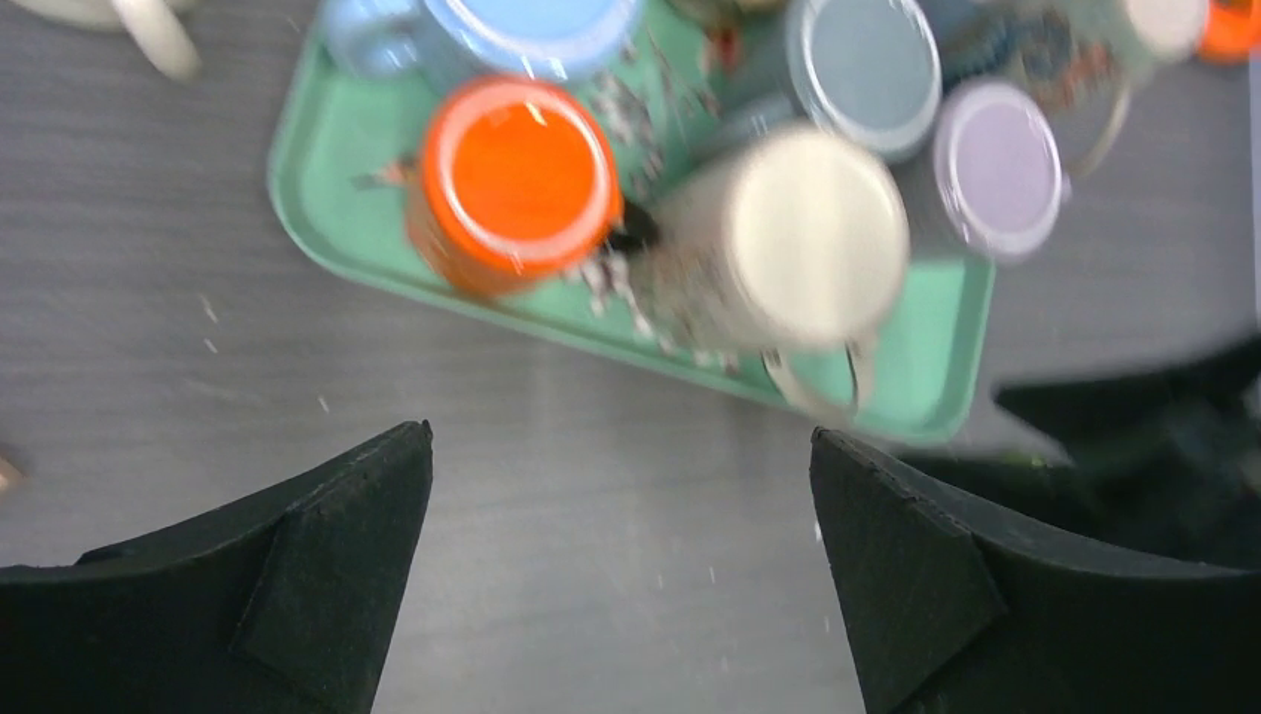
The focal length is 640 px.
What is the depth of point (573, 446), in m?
0.361
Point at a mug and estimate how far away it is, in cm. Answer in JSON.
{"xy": [448, 37], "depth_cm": 26.2}
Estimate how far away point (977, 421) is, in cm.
47.3
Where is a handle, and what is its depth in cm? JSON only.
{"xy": [164, 52], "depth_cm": 26.5}
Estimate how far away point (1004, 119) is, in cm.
36.3
